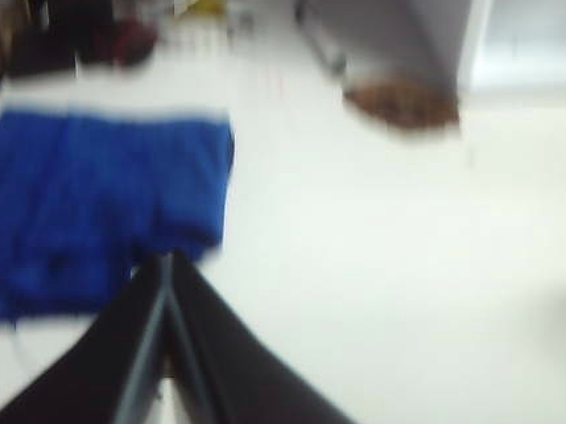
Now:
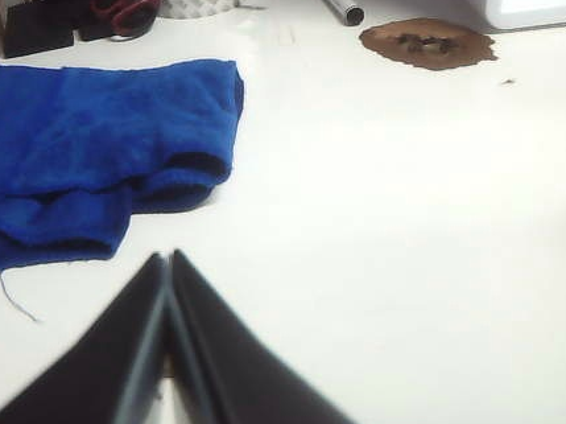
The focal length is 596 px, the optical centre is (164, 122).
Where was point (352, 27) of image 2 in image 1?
[336, 78]
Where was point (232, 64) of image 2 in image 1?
[226, 122]
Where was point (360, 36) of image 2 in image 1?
[343, 92]
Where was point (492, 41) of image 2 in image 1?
[459, 112]
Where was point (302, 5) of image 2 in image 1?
[291, 48]
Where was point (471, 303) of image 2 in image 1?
[420, 382]
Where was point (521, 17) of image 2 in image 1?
[488, 89]
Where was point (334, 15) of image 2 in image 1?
[320, 63]
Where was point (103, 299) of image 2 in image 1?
hidden
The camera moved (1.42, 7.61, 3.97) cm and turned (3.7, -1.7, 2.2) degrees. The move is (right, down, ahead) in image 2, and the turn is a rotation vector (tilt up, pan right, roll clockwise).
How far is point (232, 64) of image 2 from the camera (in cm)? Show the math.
Same point in image 1: (226, 122)
Lens distortion: small
With the camera's turn undone = (226, 122) rotated by (-3.7, 1.7, -2.2) degrees = (245, 158)
Shift in y = 158 - 64 = 94 px
Pixels from centre = 158 - 122 = 36 px
Depth = (focal length × move down - pixels from centre × move ahead) / shift = (596 × 7.61 - 36 × 3.97) / 94 = (4535.56 - 142.92) / 94 = 4392.64 / 94 = 46.7 cm
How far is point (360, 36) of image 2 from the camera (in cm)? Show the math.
Same point in image 1: (343, 92)
Lens distortion: small
With the camera's turn undone = (343, 92) rotated by (-3.7, 1.7, -2.2) degrees = (362, 123)
Shift in y = 123 - 36 = 87 px
Pixels from centre = 123 - 122 = 1 px
Depth = (focal length × move down - pixels from centre × move ahead) / shift = (596 × 7.61 - 1 × 3.97) / 87 = (4535.56 - 3.97) / 87 = 4531.59 / 87 = 52.1 cm
